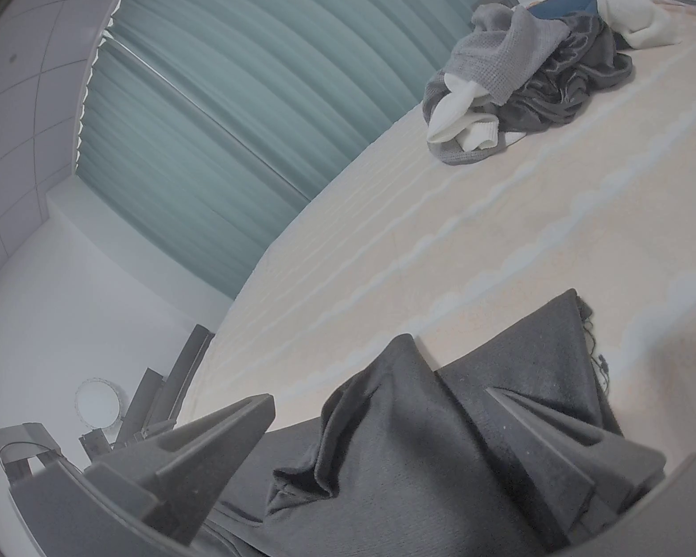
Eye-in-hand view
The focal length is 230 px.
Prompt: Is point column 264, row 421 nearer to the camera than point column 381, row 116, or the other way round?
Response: Point column 264, row 421

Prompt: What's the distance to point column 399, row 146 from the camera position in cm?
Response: 54.3 centimeters

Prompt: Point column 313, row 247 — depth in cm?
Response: 52.3 centimeters

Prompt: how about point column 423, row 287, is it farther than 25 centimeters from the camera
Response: No

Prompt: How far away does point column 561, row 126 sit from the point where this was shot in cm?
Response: 13.7 centimeters

